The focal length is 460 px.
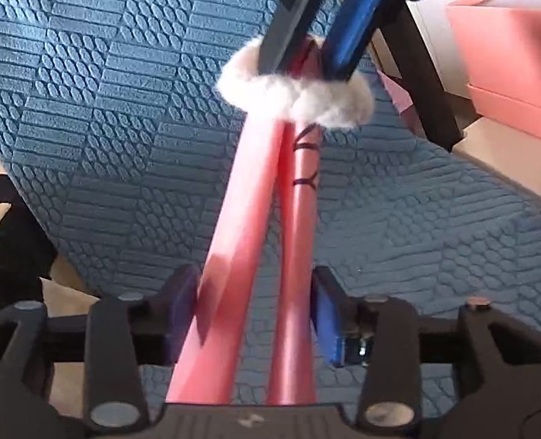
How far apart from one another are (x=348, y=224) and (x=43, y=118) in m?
0.31

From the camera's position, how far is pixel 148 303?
10.4 cm

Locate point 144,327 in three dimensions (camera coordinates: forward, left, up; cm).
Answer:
(9.7, 2.7, -2.4)

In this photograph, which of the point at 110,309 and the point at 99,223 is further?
the point at 99,223

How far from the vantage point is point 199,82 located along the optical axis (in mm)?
430

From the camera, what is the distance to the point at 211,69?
1.402 ft

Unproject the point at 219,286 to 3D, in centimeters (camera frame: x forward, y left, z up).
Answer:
(13.6, 1.5, -2.0)

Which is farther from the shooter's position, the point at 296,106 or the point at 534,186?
the point at 534,186

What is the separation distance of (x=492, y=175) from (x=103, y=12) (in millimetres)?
398

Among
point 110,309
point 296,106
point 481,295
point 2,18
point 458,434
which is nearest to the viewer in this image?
point 458,434

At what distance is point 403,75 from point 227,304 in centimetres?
41.0

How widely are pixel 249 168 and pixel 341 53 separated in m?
0.05

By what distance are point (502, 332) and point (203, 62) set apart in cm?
39.5

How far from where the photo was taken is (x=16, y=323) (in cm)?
8.4

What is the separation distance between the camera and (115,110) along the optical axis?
420 mm

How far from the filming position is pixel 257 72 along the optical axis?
0.16 metres

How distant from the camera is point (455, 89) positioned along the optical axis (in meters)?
0.51

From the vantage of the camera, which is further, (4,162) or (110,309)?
(4,162)

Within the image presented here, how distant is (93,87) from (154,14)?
0.297 feet

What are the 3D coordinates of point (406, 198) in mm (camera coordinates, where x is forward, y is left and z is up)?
(426, -128, 18)

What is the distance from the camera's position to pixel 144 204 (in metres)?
0.45

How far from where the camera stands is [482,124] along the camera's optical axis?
1.549 feet

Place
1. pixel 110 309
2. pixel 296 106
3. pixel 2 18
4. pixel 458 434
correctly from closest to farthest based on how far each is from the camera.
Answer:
pixel 458 434
pixel 110 309
pixel 296 106
pixel 2 18
